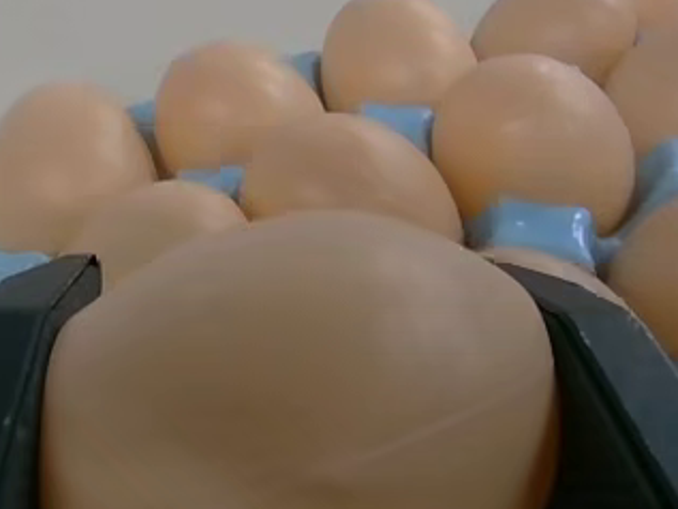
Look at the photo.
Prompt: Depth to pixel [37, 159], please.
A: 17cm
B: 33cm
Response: A

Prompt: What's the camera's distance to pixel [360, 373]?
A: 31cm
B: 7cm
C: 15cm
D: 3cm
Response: B

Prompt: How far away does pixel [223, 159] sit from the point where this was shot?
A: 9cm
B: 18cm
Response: B

